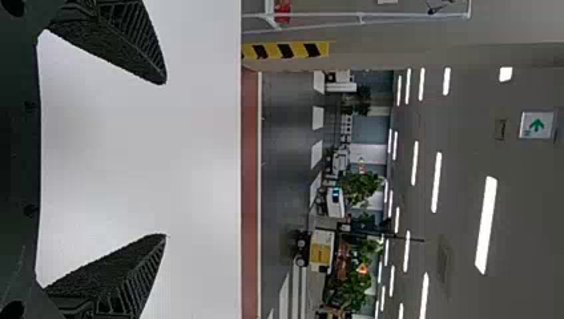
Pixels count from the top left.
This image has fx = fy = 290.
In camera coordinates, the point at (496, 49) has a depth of 178 cm.
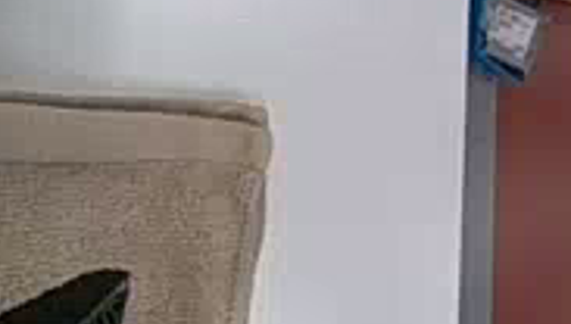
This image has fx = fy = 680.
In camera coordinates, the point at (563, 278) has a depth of 261 cm.
